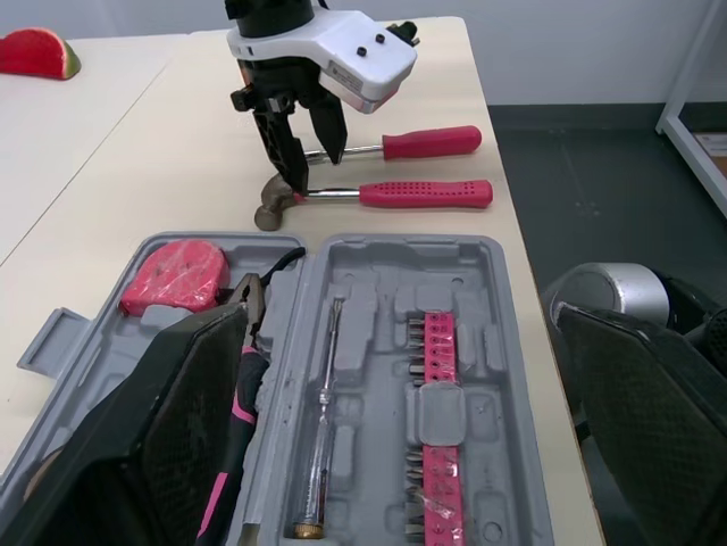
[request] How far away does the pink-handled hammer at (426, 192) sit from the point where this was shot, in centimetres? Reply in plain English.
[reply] The pink-handled hammer at (426, 192) appears at a camera distance of 34 centimetres.
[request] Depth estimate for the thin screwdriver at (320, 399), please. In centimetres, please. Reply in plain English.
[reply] From where the picture was taken, the thin screwdriver at (320, 399) is about 23 centimetres away.
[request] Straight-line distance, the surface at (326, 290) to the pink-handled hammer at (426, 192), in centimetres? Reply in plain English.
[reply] The surface at (326, 290) and the pink-handled hammer at (426, 192) are 12 centimetres apart.
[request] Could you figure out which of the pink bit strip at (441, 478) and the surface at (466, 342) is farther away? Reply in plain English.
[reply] In this photo, of the pink bit strip at (441, 478) and the surface at (466, 342), the more distant one is the surface at (466, 342).
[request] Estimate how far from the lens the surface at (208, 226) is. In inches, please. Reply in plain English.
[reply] In this image, the depth of the surface at (208, 226) is roughly 14 inches.
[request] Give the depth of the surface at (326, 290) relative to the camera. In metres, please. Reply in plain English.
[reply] From where the picture was taken, the surface at (326, 290) is about 0.28 metres away.
